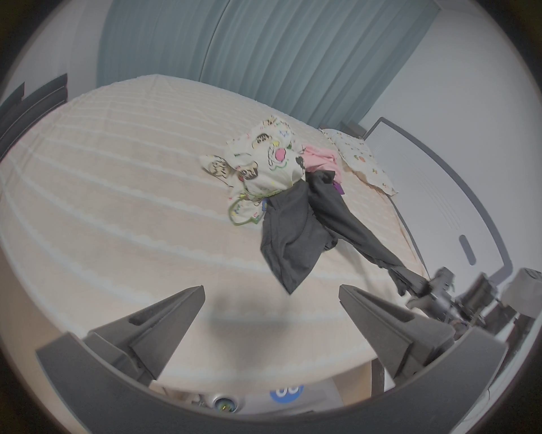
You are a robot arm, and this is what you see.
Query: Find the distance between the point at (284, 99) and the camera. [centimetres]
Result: 121.8
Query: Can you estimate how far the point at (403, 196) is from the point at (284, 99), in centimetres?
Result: 134.5
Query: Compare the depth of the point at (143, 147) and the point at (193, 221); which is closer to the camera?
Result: point at (193, 221)
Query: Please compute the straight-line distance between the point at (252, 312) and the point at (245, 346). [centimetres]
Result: 4.8
